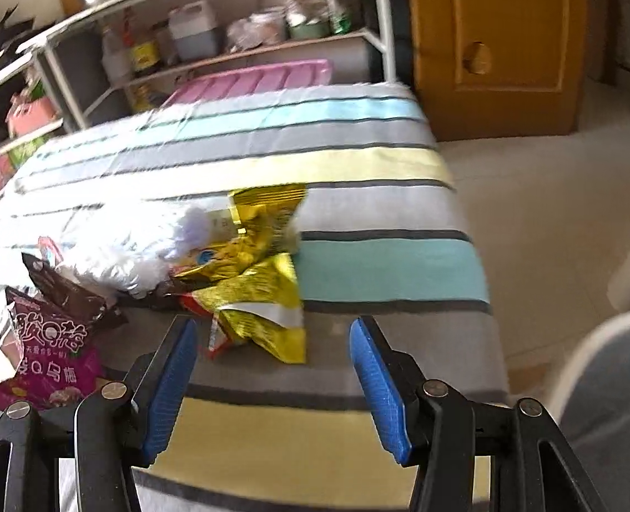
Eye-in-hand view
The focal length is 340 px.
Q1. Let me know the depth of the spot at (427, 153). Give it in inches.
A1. 10.4 in

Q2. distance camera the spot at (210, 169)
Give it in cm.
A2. 28.6 cm

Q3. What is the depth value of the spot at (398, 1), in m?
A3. 0.851 m

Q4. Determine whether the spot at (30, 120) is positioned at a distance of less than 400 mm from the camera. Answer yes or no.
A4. No

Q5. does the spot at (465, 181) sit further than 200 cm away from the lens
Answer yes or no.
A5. No

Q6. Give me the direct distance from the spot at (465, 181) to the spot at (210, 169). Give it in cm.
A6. 95.3 cm

